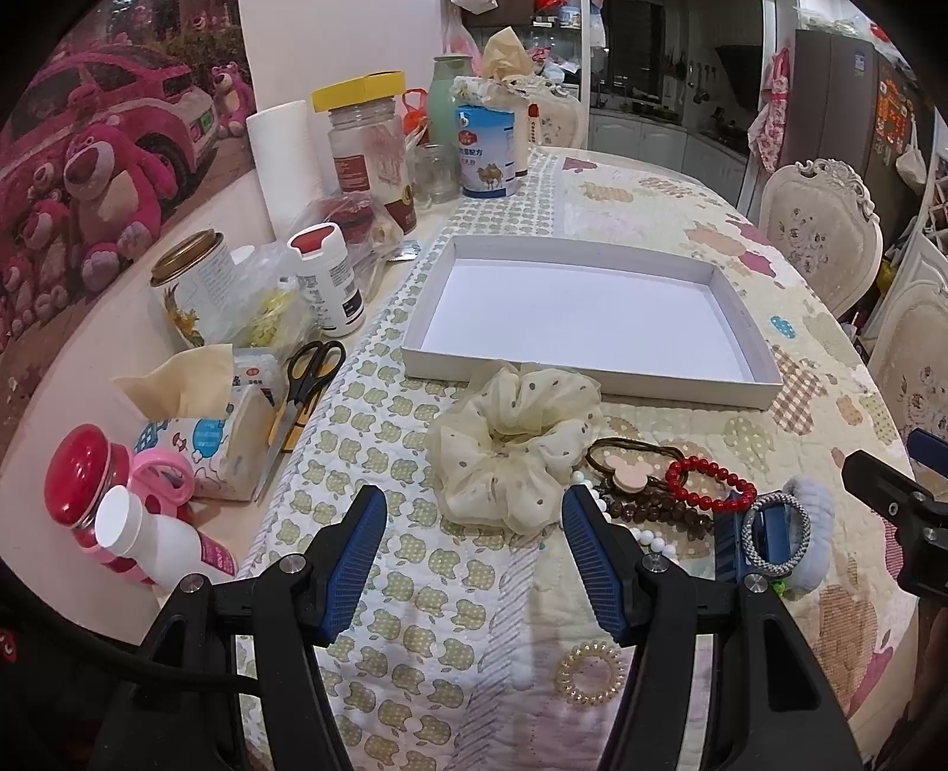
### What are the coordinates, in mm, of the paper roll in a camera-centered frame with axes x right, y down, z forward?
[-232, -285, 338]

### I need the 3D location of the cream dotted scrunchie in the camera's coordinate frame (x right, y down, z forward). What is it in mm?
[23, 29, 224]

